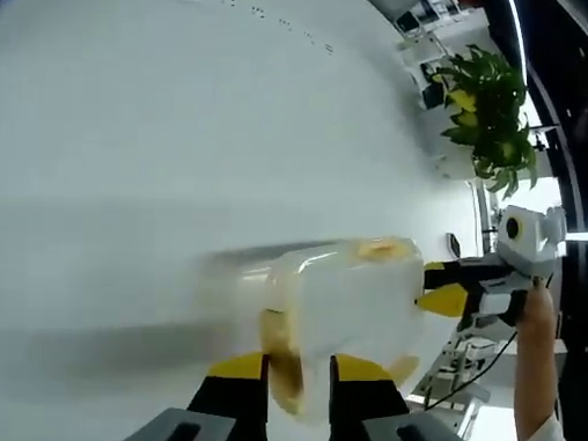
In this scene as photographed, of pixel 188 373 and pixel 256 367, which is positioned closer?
pixel 256 367

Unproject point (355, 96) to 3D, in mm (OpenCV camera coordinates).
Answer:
(89, -184, 320)

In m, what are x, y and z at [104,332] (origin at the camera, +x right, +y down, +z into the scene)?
(-0.116, 0.064, 0.103)

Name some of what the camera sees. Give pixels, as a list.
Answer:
- yellow latch (279, 360)

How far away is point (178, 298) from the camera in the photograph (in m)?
0.140

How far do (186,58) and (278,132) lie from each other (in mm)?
111

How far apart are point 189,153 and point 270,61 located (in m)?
0.145

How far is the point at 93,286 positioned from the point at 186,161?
0.104m

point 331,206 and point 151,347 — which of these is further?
point 331,206

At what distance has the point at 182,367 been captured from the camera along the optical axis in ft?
0.427

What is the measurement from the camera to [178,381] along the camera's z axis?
0.413 feet

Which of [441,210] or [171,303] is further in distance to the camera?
[441,210]

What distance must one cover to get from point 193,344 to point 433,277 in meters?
0.240

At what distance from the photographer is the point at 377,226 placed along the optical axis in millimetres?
302

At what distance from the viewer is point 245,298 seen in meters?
0.172

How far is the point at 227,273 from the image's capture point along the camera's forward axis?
6.54 inches

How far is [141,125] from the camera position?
136mm

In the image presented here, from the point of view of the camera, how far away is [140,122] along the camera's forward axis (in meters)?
0.136
